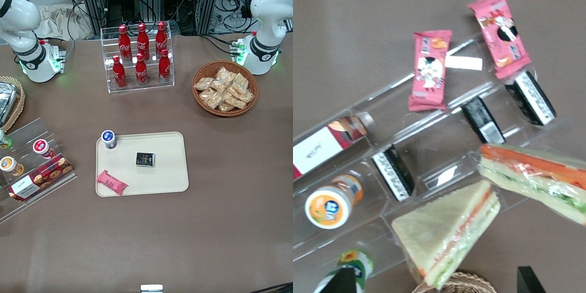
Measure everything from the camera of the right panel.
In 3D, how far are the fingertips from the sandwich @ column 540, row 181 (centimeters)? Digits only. 18.9
